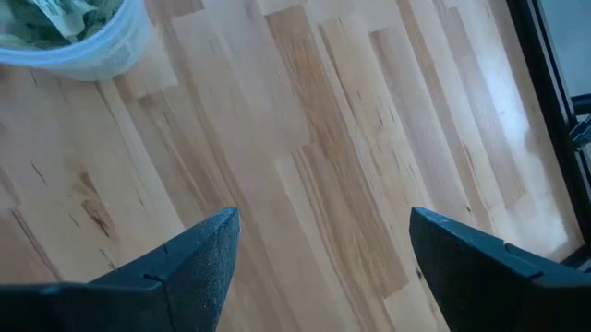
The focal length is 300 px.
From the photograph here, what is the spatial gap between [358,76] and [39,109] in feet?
0.843

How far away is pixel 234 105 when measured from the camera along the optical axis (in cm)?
25.1

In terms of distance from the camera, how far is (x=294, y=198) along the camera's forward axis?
26.6 cm

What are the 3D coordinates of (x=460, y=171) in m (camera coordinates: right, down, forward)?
(0.171, 0.005, 0.318)

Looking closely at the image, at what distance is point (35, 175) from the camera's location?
210 mm

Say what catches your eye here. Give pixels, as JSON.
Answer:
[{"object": "bin", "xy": [75, 41]}]

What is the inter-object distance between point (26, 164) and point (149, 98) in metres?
0.095

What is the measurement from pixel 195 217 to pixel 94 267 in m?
0.080

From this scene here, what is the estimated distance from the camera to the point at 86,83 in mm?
220

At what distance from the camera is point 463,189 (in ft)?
1.046

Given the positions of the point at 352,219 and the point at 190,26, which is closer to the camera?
the point at 190,26

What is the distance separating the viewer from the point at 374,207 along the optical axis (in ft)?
0.946

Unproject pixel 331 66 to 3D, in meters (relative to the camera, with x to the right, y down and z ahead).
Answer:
(0.029, -0.092, 0.276)

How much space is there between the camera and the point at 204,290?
0.076 meters

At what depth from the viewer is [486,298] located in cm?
6.9

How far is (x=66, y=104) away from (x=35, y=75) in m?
0.027

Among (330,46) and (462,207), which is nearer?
(330,46)

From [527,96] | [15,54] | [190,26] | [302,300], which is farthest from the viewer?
[527,96]
